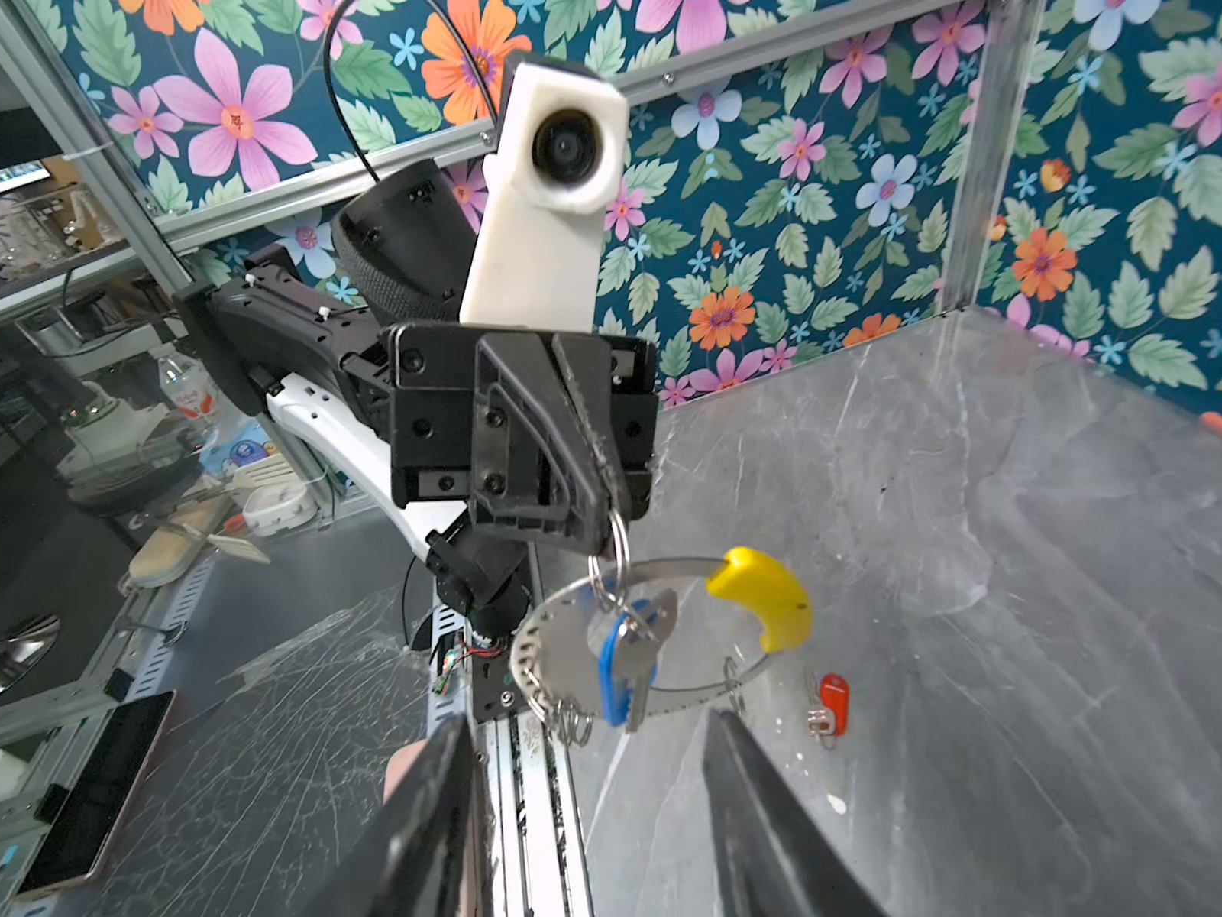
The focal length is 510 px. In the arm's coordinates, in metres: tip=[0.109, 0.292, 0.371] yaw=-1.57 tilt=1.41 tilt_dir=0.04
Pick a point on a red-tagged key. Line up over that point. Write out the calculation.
Red-tagged key: at (834, 685)
Going straight down, the gripper lands: below the picture
Error right in the picture ≈ 0.134 m
Error up in the picture ≈ 0.186 m
Picture right, in the arm's axes = (cos(yaw), sin(yaw)) = (cos(-1.57), sin(-1.57)) = (0.001, -1.000)
Picture up, in the arm's axes = (-sin(yaw), cos(yaw)) = (1.000, 0.001)
Move = error right · picture right + error up · picture up = 0.134 · (0.001, -1.000) + 0.186 · (1.000, 0.001) = (0.186, -0.134) m
Target = tip + move = (0.109, 0.292) + (0.186, -0.134) = (0.295, 0.158) m
Distance to move = √(0.186² + (-0.134)²) = 0.229 m
Lined up already (within 0.02 m)? 0.229 ≥ 0.02, so no
